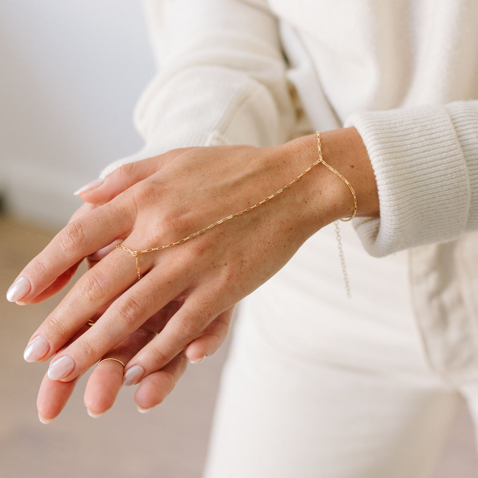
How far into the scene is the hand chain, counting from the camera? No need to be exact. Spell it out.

thirty-six centimetres

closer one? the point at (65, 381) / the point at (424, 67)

the point at (65, 381)

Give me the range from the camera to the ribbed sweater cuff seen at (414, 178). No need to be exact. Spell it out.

thirty-six centimetres

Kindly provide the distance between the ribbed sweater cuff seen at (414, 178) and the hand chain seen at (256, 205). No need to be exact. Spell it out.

eight centimetres

